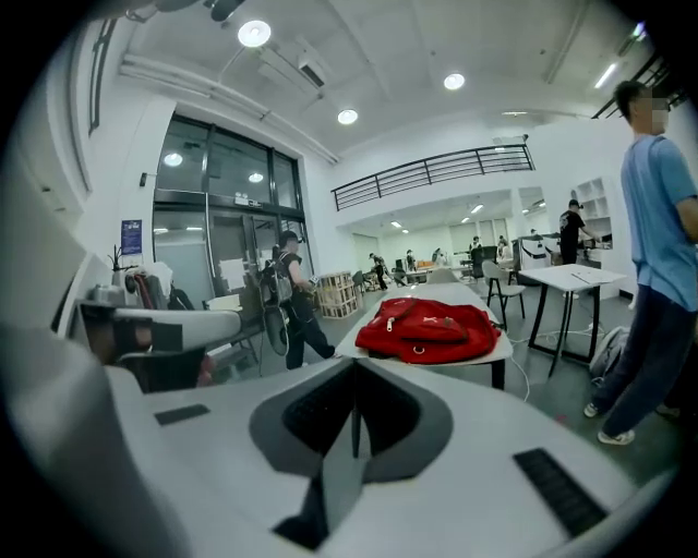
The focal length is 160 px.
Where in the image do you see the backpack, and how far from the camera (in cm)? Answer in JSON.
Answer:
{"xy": [428, 328], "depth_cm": 49.3}

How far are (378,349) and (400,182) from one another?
515.6cm

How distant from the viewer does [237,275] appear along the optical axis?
2.747 meters

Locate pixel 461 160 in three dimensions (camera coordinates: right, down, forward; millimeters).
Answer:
(2972, -3261, 3534)

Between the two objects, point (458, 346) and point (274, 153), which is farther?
point (274, 153)

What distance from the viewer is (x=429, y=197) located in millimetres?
3994

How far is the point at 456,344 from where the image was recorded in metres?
0.449

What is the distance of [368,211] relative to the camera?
4878mm

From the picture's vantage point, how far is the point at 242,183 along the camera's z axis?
9.652ft

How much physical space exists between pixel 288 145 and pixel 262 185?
1449mm

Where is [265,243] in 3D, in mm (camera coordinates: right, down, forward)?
(-1969, -758, 3343)

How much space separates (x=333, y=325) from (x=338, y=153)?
18.306 feet

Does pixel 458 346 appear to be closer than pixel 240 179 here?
Yes

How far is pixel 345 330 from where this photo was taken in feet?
8.666

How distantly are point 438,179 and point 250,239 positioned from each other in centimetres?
503.2

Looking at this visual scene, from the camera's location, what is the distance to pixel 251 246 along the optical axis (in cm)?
303.9

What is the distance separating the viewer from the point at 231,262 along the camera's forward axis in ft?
8.754
